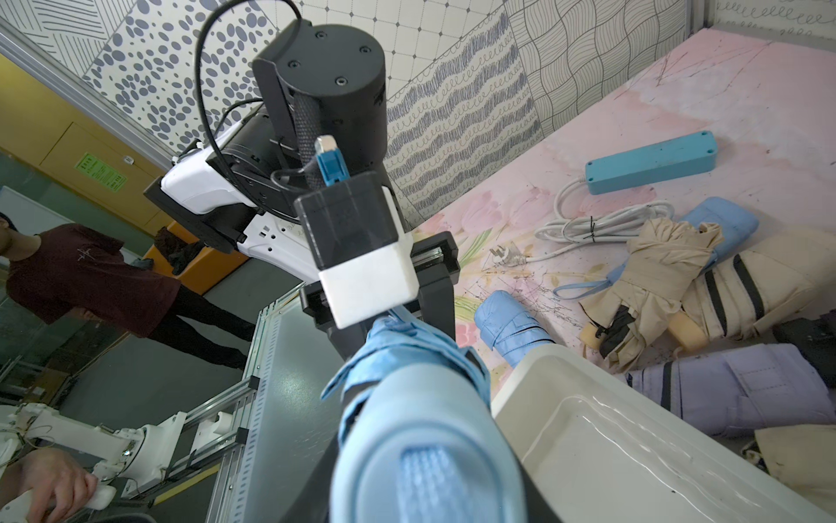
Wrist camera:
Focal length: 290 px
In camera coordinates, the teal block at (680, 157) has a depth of 427 mm.
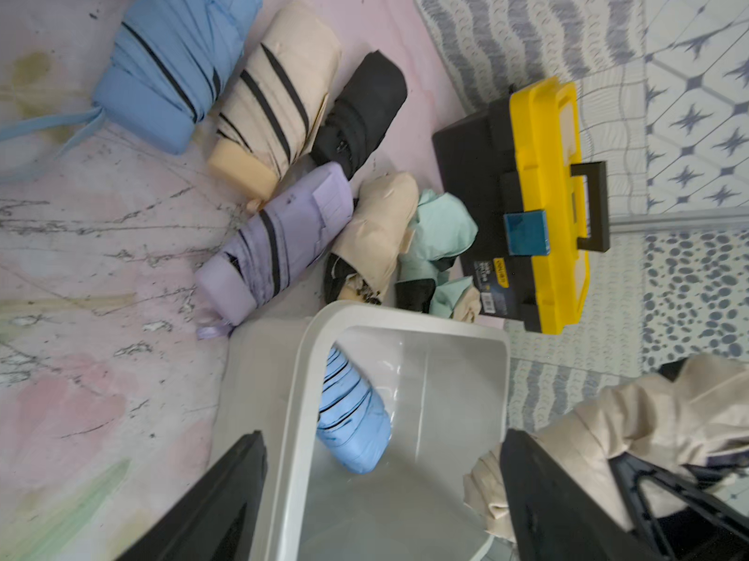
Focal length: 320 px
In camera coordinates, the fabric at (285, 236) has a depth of 266 mm.
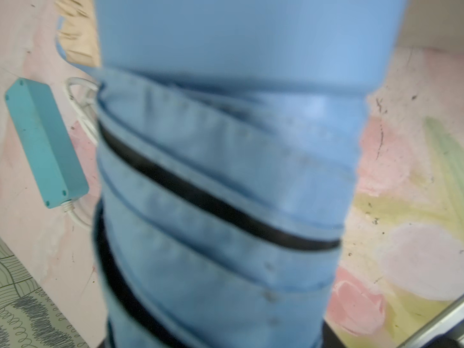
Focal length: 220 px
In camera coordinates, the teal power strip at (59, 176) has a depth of 272 mm.
